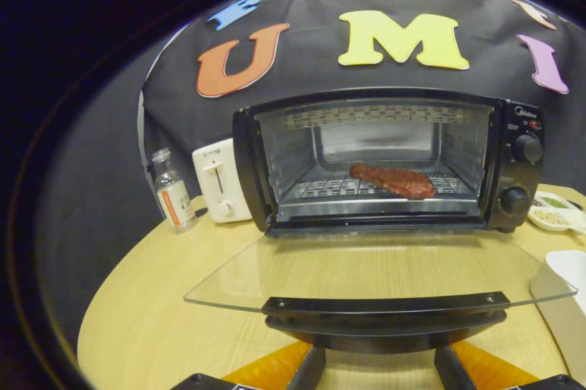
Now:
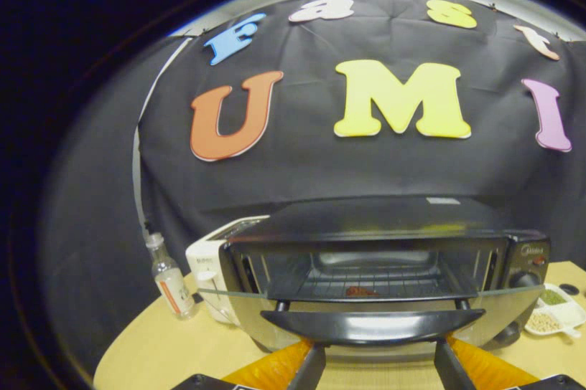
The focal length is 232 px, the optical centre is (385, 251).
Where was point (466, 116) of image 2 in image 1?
[464, 54]
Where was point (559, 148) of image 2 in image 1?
[556, 89]
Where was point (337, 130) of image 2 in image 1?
[341, 60]
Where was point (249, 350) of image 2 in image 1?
[246, 241]
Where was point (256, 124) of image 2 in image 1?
[262, 63]
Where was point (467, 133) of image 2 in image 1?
[466, 66]
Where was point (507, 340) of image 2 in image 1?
[514, 208]
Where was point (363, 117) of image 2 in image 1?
[366, 50]
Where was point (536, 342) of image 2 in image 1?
[546, 235]
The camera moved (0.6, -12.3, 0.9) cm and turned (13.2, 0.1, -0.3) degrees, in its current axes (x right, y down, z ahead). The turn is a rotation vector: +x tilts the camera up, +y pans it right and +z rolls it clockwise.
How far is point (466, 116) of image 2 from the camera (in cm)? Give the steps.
In image 1: (464, 54)
Lens distortion: too large to triangulate
Depth by eye ≈ 48.3 cm
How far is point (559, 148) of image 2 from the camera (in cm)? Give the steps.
In image 1: (556, 89)
Lens distortion: too large to triangulate
Depth by eye ≈ 48.4 cm
